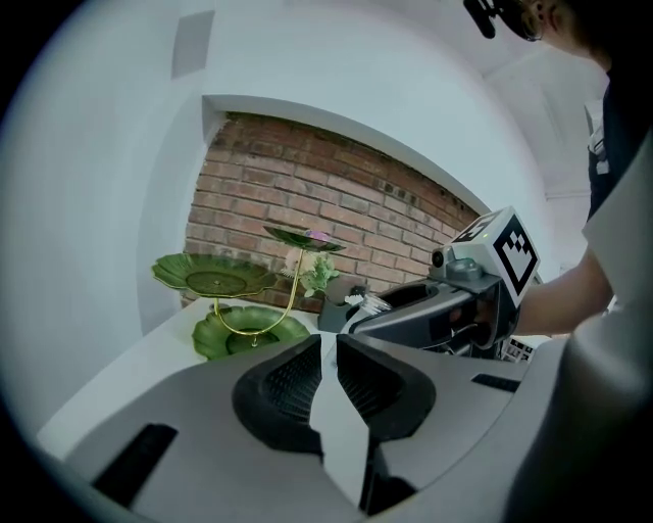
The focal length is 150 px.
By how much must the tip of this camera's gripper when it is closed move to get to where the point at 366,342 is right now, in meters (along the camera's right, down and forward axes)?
(0.015, -0.006, -0.028)

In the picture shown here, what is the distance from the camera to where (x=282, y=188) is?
498mm

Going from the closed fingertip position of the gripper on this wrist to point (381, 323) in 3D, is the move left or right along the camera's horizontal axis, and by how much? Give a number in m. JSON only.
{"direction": "right", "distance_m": 0.030}

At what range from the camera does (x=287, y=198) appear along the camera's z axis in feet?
1.663

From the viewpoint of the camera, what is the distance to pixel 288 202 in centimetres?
50.9

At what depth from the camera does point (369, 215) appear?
575 mm

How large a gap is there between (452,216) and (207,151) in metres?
1.152

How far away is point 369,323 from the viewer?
0.106 m

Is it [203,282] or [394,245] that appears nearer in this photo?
[203,282]

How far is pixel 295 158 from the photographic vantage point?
49.2 cm

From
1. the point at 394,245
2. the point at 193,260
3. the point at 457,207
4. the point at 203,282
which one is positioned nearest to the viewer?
the point at 203,282

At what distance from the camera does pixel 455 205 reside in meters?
0.669

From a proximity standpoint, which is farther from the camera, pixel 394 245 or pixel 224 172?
pixel 394 245

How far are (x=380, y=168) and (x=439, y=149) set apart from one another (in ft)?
0.831

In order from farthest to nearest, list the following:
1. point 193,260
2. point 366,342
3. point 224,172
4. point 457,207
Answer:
1. point 457,207
2. point 224,172
3. point 193,260
4. point 366,342

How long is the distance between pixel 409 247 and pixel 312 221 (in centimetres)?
43.2

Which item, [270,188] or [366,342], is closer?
[366,342]

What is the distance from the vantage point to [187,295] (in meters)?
0.462

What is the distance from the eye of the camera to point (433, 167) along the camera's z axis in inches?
18.74

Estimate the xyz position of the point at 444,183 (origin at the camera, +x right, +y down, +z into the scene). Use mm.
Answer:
(522, -351, 552)

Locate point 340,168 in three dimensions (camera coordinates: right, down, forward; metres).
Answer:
(0.046, -0.353, 0.529)

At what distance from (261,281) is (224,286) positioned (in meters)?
0.061

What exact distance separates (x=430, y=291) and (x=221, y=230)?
59.3 centimetres

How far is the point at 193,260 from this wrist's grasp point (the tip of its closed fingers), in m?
0.302

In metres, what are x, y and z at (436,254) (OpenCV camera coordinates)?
(0.120, -0.007, 0.150)

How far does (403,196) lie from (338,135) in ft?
1.211

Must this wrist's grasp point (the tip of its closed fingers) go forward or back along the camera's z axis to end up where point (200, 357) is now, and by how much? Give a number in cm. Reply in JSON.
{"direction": "forward", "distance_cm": 10.7}
